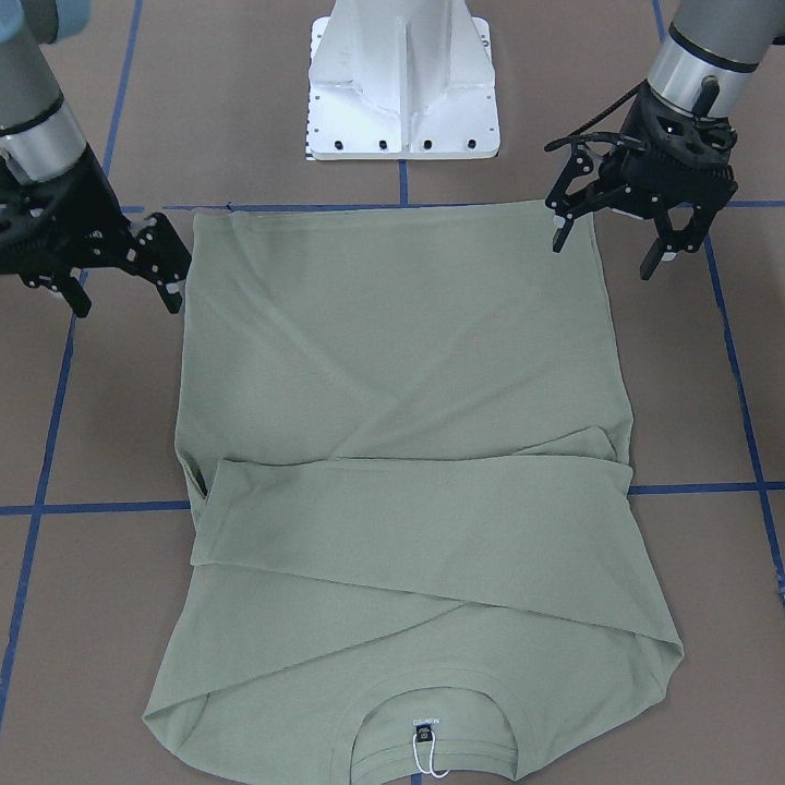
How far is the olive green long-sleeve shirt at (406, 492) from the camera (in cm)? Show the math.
Opposite edges: (182, 492), (629, 492)
Physical size ~ 48.3 cm
Apparent size = 629 - 182 = 447 px
Focal length ~ 750 px
Depth = focal length * physical size / apparent size = 750 * 48.3 / 447 = 81.0 cm
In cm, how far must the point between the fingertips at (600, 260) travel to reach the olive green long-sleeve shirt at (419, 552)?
35.5
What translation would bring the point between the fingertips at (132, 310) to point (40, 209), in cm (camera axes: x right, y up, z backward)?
0.0, 5.7, 15.9
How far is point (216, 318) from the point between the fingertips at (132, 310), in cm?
18.5
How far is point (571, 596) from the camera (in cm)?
78.8
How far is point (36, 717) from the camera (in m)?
0.724
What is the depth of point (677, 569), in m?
0.814
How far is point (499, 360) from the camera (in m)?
0.909
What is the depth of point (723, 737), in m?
0.745
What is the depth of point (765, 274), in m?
0.979
